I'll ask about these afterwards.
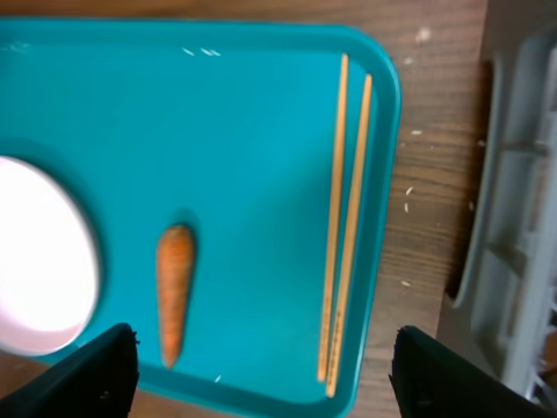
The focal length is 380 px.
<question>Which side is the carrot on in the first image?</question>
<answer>left</answer>
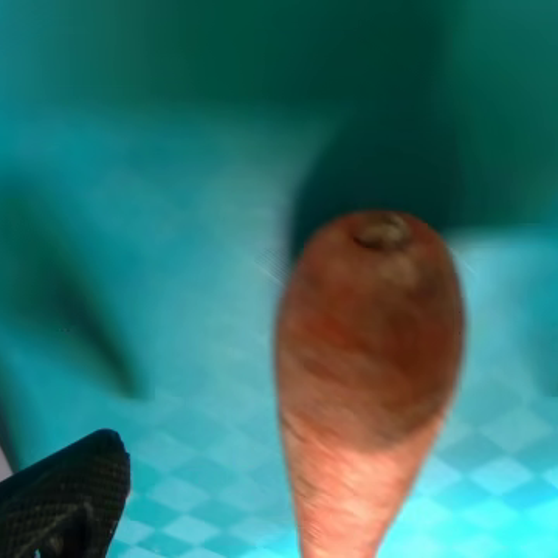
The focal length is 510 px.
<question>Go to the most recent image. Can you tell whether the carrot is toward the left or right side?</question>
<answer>right</answer>
